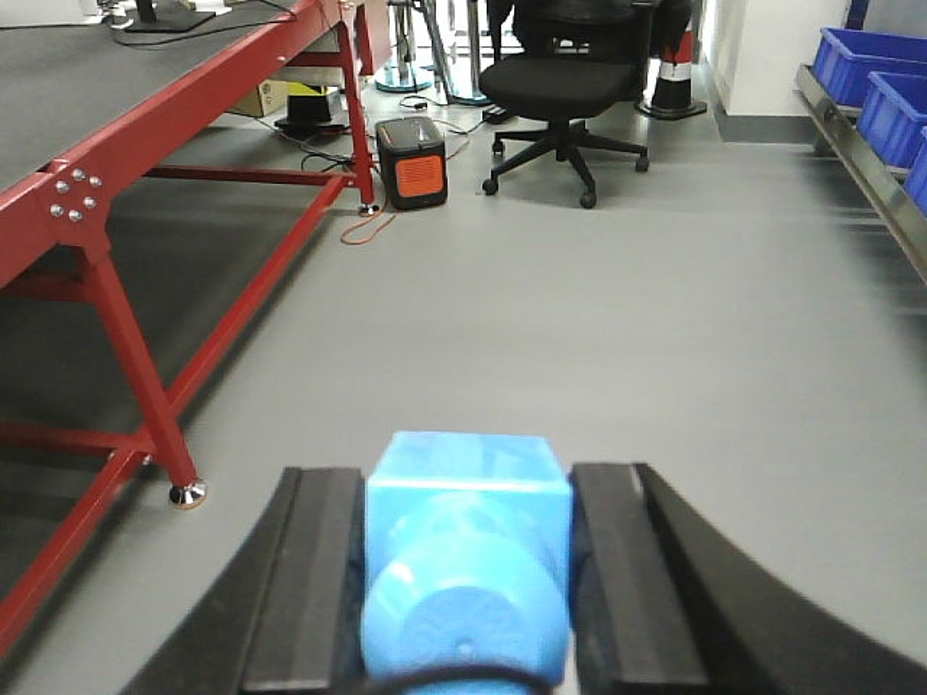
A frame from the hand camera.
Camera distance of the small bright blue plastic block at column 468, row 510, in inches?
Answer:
3.8
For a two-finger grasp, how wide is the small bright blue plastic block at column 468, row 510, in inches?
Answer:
1.1
